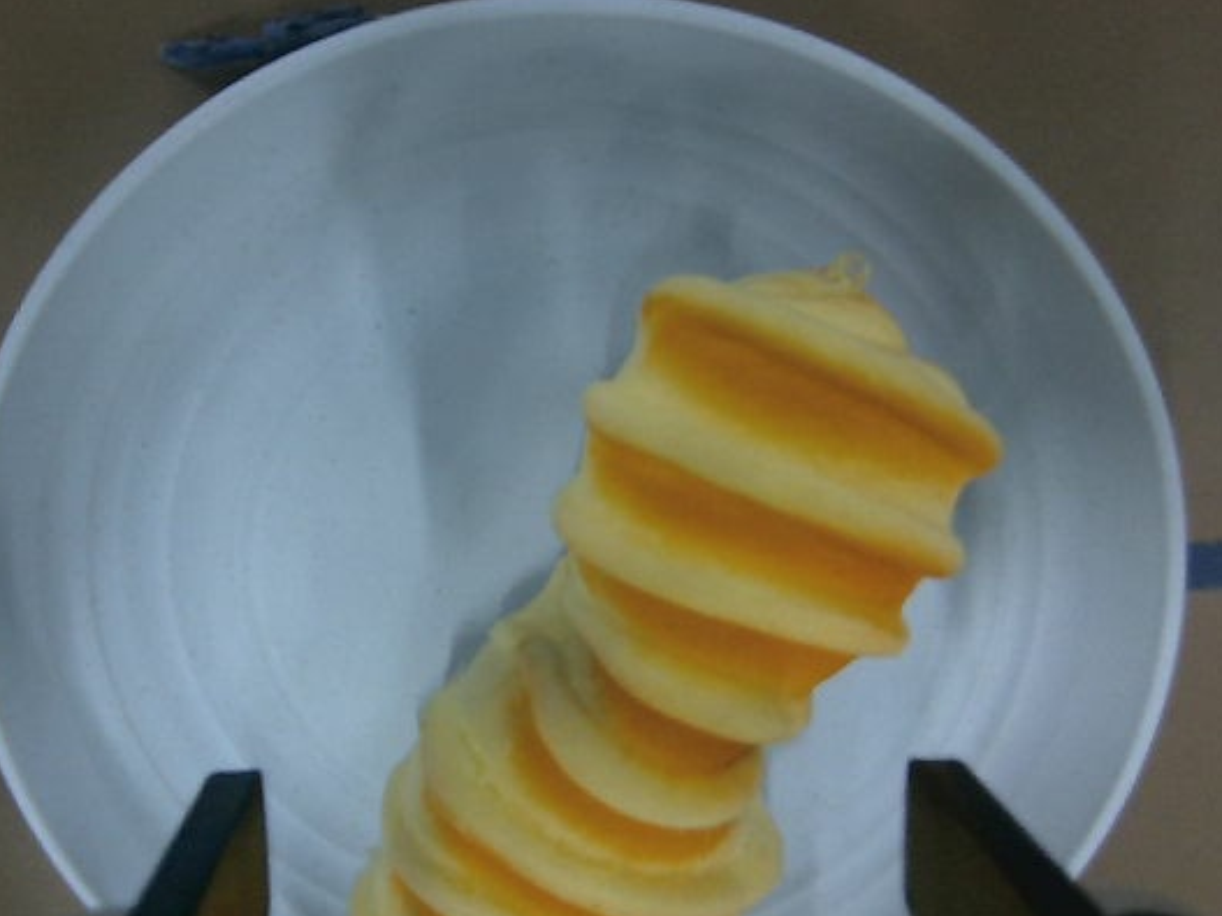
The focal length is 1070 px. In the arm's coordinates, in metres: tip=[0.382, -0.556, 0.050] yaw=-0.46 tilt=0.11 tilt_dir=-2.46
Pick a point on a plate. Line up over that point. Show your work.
Plate: at (274, 448)
Going straight down, the gripper lands at: (580, 799)
Gap right in the image ≈ -0.054 m
Gap up in the image ≈ 0.044 m
Image right, in the arm's axes = (cos(yaw), sin(yaw)) = (cos(-0.46), sin(-0.46)) = (0.896, -0.444)
Image up, in the arm's axes = (-sin(yaw), cos(yaw)) = (0.444, 0.896)
Move = gap right × image right + gap up × image up = -0.054 × (0.896, -0.444) + 0.044 × (0.444, 0.896) = (-0.029, 0.063) m
Target = tip + move = (0.382, -0.556) + (-0.029, 0.063) = (0.353, -0.493) m
Distance to move = √((-0.029)² + 0.063²) = 0.069 m
Lined up before moving (within 0.02 m)? 0.069 ≥ 0.02, so no
